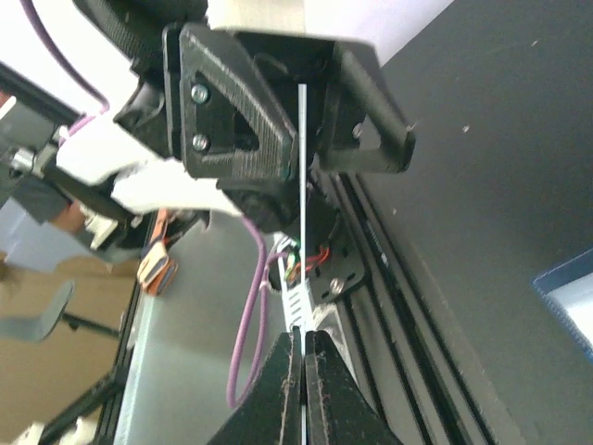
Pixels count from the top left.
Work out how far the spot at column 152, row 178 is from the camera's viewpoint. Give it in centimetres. 42.8 cm
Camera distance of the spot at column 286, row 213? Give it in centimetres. 36.5 cm
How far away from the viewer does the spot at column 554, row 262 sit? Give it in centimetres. 25.8 cm
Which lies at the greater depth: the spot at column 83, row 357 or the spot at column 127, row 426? the spot at column 83, row 357
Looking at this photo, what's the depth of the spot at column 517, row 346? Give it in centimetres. 24.7 cm
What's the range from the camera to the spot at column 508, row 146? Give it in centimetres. 33.6 cm
